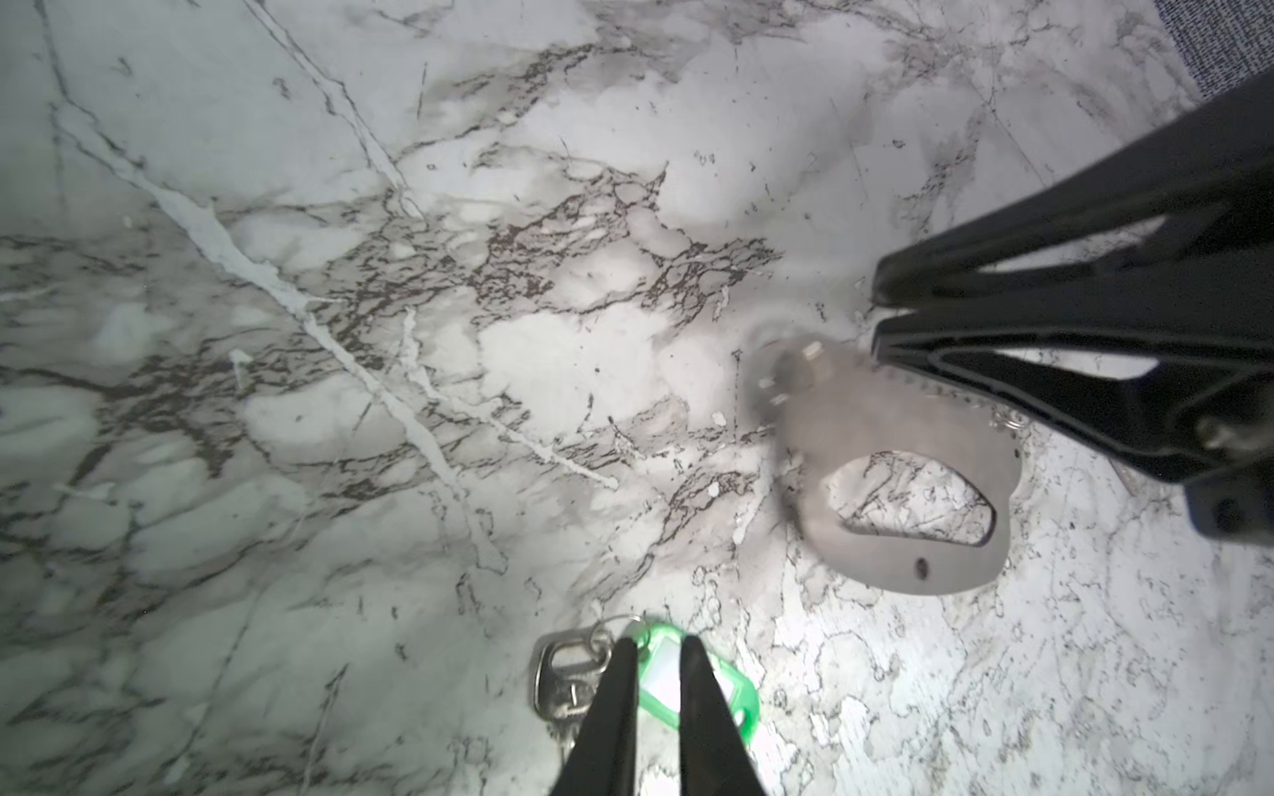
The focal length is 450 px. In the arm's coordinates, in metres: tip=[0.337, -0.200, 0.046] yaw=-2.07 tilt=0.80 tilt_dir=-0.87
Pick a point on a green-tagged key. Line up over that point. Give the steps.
Green-tagged key: pixel (657, 637)
Spot straight below the gripper: (602, 631)
Offset right in the image ≈ 0.017 m
Offset up in the image ≈ -0.002 m
Image right, in the arm's axes = (cos(yaw), sin(yaw)) = (cos(-2.07), sin(-2.07)) = (-0.479, -0.878)
Image up, in the arm's axes = (-sin(yaw), cos(yaw)) = (0.878, -0.479)
Move = offset right × image right + offset up × image up = 0.017 × (-0.479, -0.878) + (-0.002) × (0.878, -0.479) = (-0.010, -0.014) m
Target = tip + move = (0.337, -0.200) + (-0.010, -0.014) = (0.327, -0.214) m
Distance to move = √((-0.010)² + (-0.014)²) = 0.017 m
Already lined up (within 0.02 m)? 0.017 < 0.02, so yes
